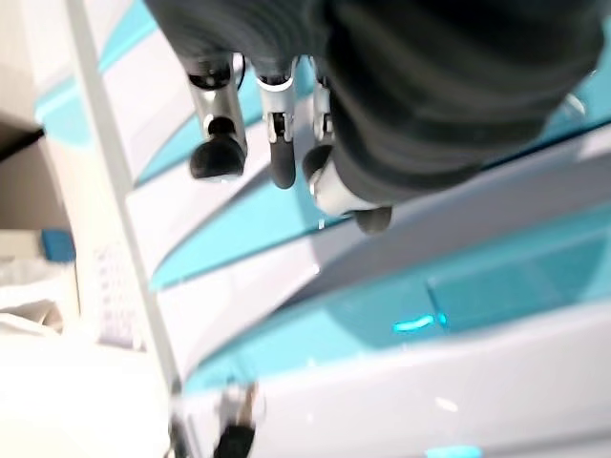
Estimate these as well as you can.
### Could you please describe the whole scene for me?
A dark robotic hand with metallic finger parts reaches in from the top, over glossy turquoise and white bands that run diagonally. A bright, pale area with a few blurry items lies along the left side. The image is overexposed in places, so many details are hard to make out.

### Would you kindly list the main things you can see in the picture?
Robotic hand, turquoise and white panels, pale surface, blurry items at the left

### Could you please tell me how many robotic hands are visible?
There is one robotic hand in view.

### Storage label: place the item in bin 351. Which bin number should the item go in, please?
Bin 351

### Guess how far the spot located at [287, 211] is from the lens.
Roughly 135 mm.

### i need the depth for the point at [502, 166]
Roughly 108 mm.

